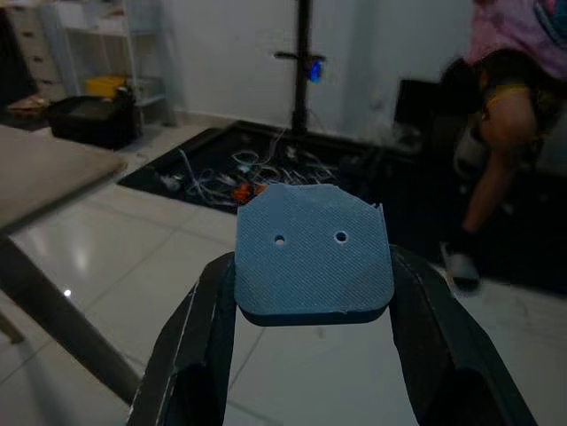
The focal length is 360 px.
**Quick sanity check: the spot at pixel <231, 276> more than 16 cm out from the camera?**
no

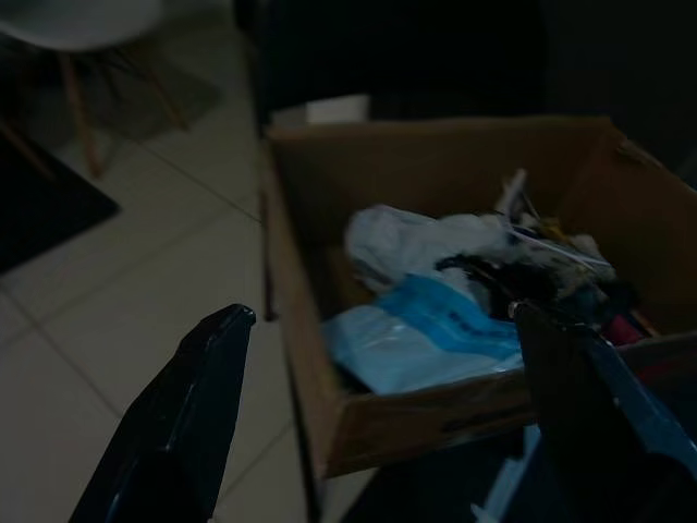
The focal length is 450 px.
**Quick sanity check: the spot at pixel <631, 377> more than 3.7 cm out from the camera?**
yes

